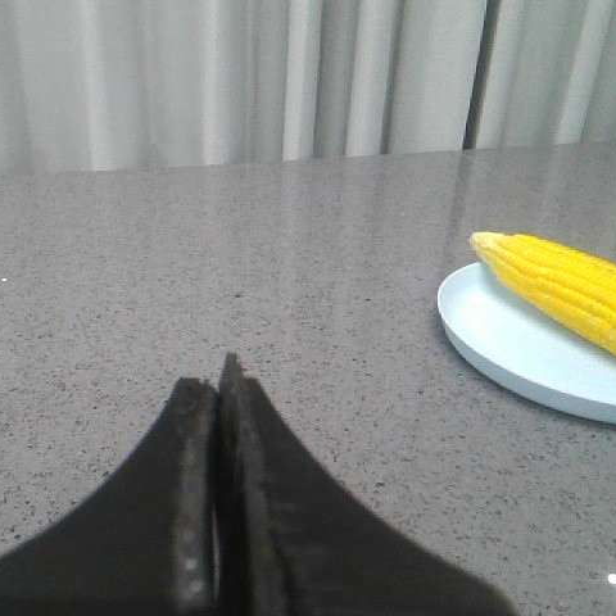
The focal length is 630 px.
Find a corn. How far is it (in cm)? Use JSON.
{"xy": [567, 289], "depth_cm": 40.6}
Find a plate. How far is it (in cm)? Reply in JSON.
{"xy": [528, 353], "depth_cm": 40.2}
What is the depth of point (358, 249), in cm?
55.4
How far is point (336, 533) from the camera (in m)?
0.070
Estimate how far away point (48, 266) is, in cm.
53.2
